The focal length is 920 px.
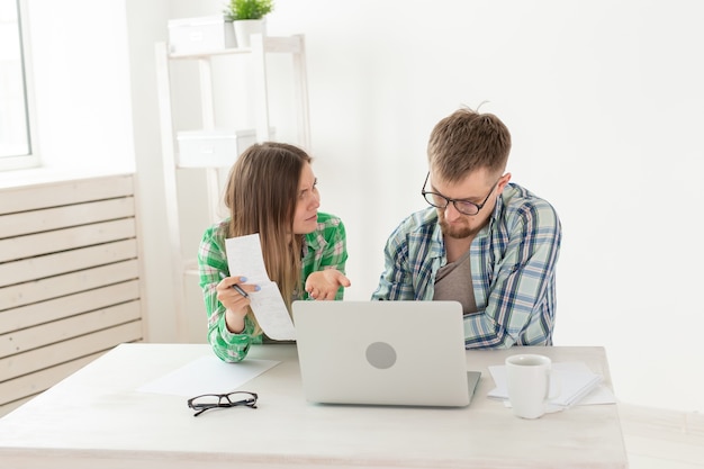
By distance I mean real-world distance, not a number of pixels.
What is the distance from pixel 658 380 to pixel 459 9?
1524mm

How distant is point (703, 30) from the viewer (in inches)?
117

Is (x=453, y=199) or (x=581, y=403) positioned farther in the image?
(x=453, y=199)

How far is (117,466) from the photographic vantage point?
1534mm

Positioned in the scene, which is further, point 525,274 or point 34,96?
point 34,96

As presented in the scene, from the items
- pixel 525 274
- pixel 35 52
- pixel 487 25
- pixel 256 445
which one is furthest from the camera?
pixel 35 52

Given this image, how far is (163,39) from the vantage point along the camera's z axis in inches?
160

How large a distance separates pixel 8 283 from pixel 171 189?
80cm

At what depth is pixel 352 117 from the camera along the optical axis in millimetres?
3750

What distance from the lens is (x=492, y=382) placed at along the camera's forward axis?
1767mm

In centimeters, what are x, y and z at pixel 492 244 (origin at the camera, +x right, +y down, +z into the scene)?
(32, 2, 210)

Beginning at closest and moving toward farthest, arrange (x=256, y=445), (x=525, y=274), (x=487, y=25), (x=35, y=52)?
(x=256, y=445), (x=525, y=274), (x=487, y=25), (x=35, y=52)

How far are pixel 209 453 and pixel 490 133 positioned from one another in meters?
1.03

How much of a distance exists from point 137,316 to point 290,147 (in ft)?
6.21

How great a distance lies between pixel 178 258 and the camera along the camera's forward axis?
388 cm

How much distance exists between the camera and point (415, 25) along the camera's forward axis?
3.53 m

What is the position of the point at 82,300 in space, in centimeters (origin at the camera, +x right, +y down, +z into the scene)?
(-106, 26, 362)

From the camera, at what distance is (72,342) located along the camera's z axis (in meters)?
3.60

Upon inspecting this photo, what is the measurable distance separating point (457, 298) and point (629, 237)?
123cm

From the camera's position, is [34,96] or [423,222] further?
[34,96]

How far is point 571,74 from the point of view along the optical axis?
3.23 meters

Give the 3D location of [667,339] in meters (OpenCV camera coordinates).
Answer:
(1.09, 0.36, 3.16)

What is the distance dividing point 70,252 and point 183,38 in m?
0.96
